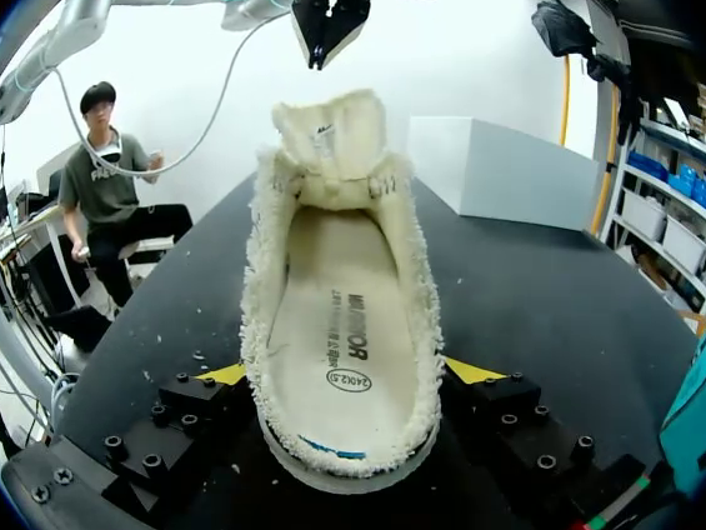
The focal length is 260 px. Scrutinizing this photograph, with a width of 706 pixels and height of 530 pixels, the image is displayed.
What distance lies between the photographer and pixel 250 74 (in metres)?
1.13

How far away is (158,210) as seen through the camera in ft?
3.34

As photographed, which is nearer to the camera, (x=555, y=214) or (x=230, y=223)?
(x=230, y=223)

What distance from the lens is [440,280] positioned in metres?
0.21

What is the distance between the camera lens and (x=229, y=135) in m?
1.30

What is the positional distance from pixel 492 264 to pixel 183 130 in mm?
1744

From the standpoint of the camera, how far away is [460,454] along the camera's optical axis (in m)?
0.09

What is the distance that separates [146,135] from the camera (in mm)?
1175

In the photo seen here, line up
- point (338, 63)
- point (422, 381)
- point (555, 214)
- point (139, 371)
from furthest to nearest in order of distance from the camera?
1. point (338, 63)
2. point (555, 214)
3. point (139, 371)
4. point (422, 381)

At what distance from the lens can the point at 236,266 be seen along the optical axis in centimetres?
21.8

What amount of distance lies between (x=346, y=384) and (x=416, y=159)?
57.0 cm

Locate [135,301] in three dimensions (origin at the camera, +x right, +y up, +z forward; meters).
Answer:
(-0.185, -0.030, 0.167)

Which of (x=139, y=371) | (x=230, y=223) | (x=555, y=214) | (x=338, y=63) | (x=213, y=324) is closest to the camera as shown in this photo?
(x=139, y=371)

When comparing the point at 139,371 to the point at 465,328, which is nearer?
the point at 139,371

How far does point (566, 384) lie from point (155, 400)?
240 mm

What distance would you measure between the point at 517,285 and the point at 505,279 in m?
0.01

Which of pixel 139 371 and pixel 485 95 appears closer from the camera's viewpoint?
pixel 139 371

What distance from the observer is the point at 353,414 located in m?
0.08

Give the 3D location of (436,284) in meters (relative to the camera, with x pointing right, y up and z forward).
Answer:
(0.068, -0.015, 0.207)

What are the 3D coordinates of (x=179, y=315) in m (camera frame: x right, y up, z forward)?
(-0.125, -0.036, 0.159)

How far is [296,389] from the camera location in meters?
0.09

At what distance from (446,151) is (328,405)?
41.0 centimetres

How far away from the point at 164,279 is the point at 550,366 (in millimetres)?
312
